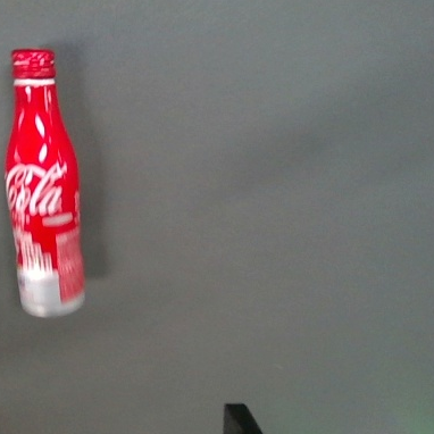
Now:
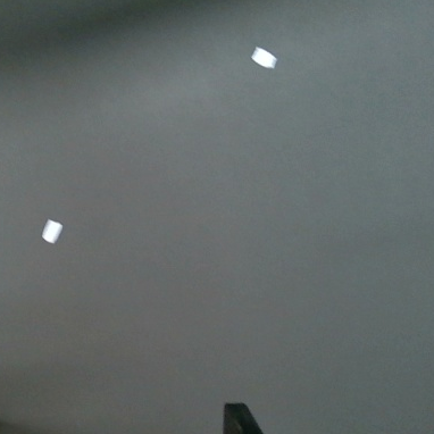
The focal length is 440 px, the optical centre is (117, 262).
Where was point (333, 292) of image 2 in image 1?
out of view
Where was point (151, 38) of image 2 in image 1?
out of view
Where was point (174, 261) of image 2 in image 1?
[275, 205]
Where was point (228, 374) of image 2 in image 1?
[368, 358]
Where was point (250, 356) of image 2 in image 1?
[402, 327]
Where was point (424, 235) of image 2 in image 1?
out of view
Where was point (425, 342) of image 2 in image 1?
out of view
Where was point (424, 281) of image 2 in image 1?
out of view
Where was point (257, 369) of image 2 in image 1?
[411, 344]
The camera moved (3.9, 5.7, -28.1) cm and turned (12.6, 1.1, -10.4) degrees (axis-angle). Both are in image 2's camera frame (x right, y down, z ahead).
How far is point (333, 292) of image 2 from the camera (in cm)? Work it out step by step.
In image 1: out of view, so can't triangulate
Depth by eye ≈ 66.7 cm
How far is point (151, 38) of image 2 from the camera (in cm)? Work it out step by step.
In image 1: out of view, so can't triangulate
Depth by eye ≈ 57.4 cm
